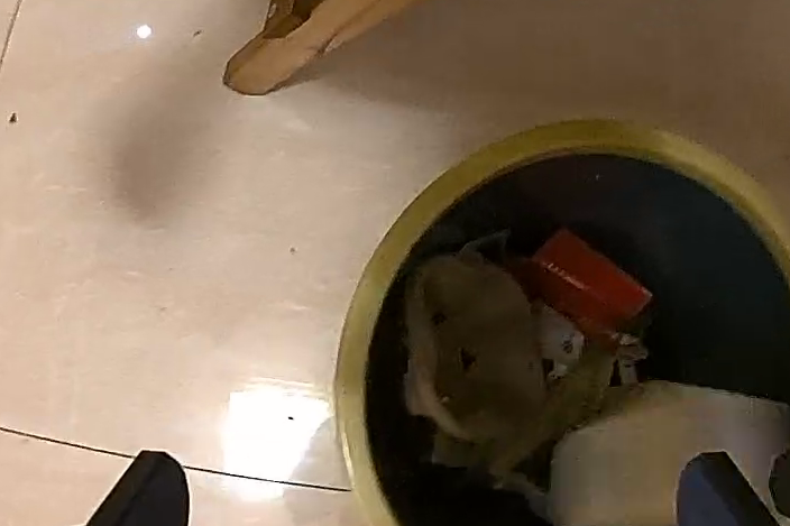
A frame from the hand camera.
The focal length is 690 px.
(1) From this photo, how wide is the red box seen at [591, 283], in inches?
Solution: Approx. 1.7 inches
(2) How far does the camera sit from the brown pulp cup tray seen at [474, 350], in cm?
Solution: Approx. 38.4 centimetres
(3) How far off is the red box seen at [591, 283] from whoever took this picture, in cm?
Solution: Approx. 40.7 centimetres
